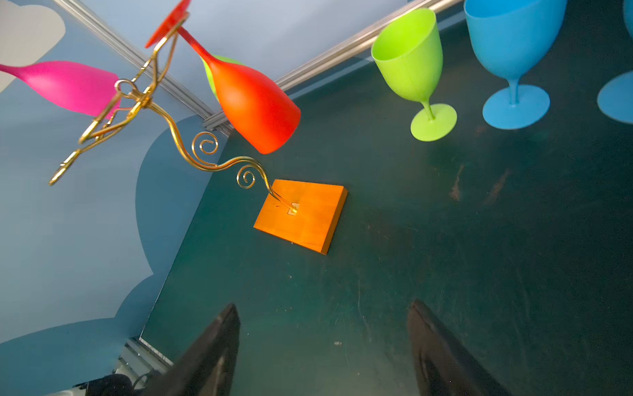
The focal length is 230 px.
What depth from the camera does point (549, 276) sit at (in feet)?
0.793

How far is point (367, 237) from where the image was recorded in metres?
0.382

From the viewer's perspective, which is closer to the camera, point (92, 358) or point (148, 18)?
point (148, 18)

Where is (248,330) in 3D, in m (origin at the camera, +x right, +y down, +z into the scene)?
(-0.126, 0.230, 0.451)

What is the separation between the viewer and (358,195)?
1.402ft

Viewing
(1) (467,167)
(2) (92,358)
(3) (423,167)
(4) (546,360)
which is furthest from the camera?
(2) (92,358)

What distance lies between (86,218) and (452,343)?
88.2cm

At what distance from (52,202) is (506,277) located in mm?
946

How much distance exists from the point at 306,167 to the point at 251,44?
36.9cm

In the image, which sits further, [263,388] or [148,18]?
[148,18]

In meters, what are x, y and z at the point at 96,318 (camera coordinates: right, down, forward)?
(-0.598, 0.304, 0.659)

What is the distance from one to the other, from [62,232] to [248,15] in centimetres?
70.6

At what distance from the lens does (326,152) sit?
20.91 inches

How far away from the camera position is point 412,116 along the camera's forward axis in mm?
428

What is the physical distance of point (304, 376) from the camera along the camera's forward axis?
0.354 m

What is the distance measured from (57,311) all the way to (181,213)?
354 millimetres

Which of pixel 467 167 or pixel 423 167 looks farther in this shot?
pixel 423 167

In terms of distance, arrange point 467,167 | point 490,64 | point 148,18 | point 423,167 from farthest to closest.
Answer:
1. point 148,18
2. point 423,167
3. point 467,167
4. point 490,64

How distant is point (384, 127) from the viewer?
45.9cm

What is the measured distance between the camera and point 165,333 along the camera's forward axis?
61.1 cm

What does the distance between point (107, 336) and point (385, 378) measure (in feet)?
2.569

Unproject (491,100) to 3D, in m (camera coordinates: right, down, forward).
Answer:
(0.272, -0.141, 0.347)

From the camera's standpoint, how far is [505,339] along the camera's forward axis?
244mm
